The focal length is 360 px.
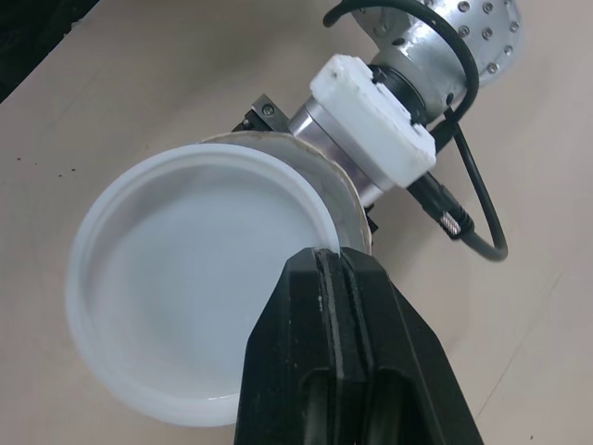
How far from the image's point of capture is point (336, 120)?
124mm

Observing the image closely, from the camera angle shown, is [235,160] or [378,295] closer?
[378,295]

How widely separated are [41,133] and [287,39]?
0.173m

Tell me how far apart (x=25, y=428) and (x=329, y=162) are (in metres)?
0.253

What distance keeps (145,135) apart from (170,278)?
16.4 centimetres

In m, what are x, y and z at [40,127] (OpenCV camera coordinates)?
(-0.163, -0.061, 0.227)

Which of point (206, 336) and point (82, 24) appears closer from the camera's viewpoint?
point (206, 336)

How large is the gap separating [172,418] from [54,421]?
0.191 meters

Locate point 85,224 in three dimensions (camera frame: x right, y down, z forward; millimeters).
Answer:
(-56, 0, 96)

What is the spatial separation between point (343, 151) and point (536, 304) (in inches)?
9.93

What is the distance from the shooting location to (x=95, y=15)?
0.233m

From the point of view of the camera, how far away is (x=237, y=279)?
106 millimetres

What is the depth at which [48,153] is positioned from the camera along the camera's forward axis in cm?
22.8

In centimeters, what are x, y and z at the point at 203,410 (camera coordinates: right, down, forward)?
(-2.6, 5.1, 9.9)

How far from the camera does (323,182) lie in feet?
0.413

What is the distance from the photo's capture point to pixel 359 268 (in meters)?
0.076

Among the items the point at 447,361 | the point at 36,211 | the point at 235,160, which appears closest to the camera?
the point at 447,361

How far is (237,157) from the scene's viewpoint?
0.307ft

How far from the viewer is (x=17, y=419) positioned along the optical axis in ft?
0.731

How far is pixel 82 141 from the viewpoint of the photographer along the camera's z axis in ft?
0.759

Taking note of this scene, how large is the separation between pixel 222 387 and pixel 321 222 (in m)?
0.055

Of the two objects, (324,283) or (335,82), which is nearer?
(324,283)

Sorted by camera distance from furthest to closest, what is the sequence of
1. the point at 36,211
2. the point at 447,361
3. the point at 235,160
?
the point at 36,211, the point at 235,160, the point at 447,361
